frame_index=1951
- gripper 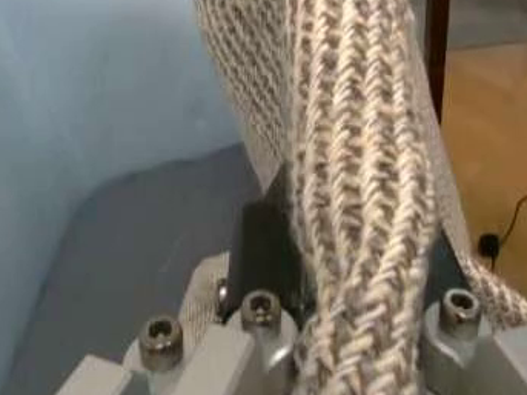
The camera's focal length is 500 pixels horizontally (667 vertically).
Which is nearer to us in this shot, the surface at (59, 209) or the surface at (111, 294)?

the surface at (111, 294)

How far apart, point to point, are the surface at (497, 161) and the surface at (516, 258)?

approx. 0.269 m

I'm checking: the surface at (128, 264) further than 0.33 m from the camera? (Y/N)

Y

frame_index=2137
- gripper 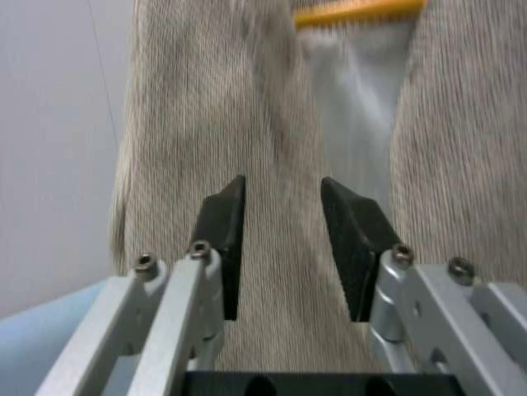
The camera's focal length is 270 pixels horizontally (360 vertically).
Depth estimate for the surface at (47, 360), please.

approx. 0.446 m

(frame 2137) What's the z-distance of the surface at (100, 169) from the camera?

approx. 0.578 m

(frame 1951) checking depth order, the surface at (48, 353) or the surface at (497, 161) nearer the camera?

the surface at (48, 353)

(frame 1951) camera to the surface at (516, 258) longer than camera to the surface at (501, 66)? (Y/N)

N

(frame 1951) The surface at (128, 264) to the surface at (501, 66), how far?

approx. 1.362 m

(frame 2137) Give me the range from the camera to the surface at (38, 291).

approx. 0.535 m

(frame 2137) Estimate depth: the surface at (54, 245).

approx. 0.542 m

